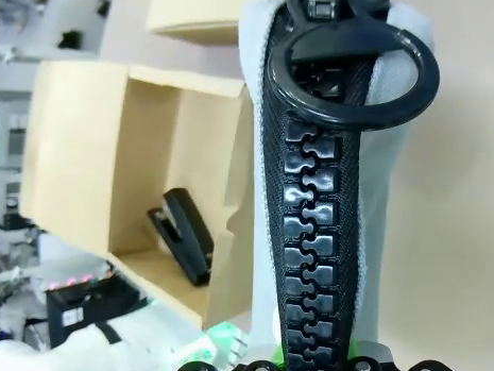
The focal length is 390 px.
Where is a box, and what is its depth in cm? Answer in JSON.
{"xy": [120, 134], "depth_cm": 40.9}
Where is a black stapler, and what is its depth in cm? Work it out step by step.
Location: (186, 235)
Opposite edges: (169, 248), (205, 226)
Apparent size = √((205 - 169)² + (248 - 226)²) = 42 px
True size ≈ 5.2 cm
Distance from the camera = focal length × true size / apparent size = 390 × 5.2 / 42 = 48.3 cm
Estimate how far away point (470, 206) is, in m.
0.301
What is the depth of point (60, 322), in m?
1.683
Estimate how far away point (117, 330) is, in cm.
56.5
